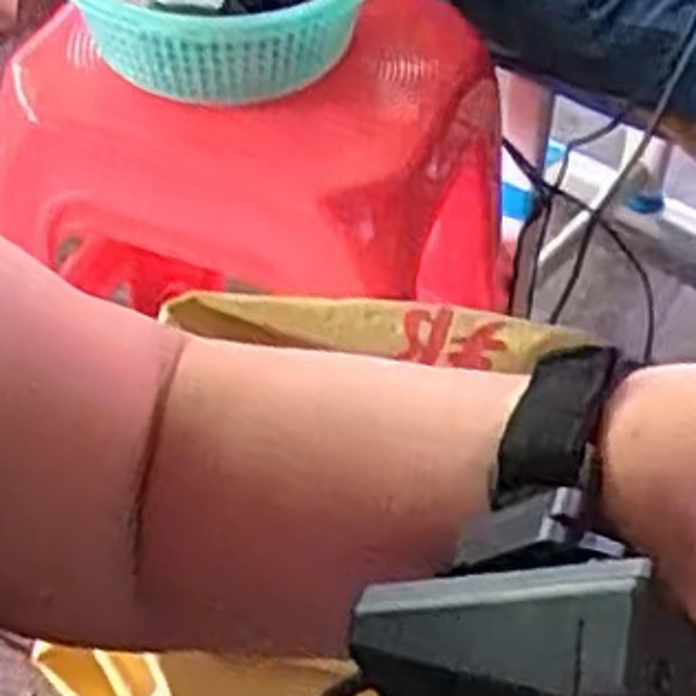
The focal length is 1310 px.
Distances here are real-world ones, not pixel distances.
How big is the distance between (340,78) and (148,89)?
0.504 ft

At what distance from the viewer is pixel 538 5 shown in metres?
1.03

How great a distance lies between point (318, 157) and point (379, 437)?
1.904 ft

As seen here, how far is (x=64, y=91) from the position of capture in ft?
3.13

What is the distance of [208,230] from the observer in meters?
0.96

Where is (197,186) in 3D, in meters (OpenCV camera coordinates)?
(-0.106, -0.114, 0.933)

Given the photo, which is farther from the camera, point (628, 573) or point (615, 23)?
point (615, 23)

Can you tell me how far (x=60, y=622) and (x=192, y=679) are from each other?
532 mm

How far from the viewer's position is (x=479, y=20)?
1083 millimetres

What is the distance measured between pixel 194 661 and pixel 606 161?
0.94m

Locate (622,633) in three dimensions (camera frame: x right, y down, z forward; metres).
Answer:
(0.052, 0.054, 0.245)

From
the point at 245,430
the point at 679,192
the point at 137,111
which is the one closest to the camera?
the point at 245,430

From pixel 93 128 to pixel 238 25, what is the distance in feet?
0.45

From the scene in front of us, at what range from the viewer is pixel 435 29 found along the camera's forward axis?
1.04m

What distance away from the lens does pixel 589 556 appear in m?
0.26

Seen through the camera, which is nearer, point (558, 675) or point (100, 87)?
point (558, 675)

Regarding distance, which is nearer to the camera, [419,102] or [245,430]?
[245,430]

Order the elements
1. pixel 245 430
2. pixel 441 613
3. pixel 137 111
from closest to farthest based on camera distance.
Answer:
pixel 441 613
pixel 245 430
pixel 137 111

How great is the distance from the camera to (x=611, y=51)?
1013 millimetres

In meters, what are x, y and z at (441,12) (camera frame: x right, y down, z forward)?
(0.076, -0.270, 1.059)

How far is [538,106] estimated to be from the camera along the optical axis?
48.76 inches

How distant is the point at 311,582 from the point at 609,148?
4.279 ft

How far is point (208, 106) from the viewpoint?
2.971ft
